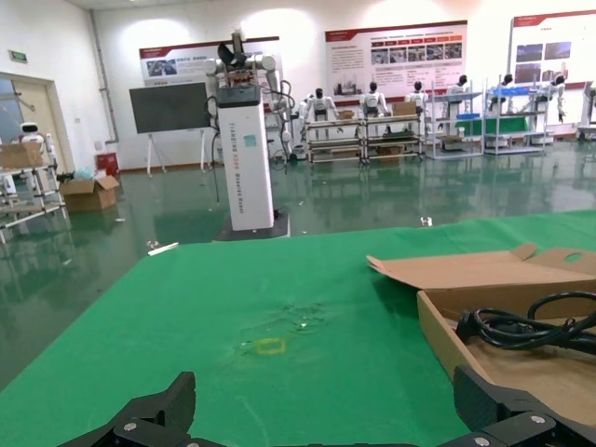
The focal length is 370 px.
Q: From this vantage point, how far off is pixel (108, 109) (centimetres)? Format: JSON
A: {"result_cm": 662.1}
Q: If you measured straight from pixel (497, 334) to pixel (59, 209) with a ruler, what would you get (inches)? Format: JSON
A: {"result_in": 211.4}
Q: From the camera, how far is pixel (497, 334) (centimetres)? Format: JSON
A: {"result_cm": 40.7}
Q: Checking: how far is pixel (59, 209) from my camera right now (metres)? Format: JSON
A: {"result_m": 4.659}
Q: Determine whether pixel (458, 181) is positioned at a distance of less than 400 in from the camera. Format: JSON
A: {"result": true}
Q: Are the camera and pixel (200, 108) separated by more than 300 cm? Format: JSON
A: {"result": true}
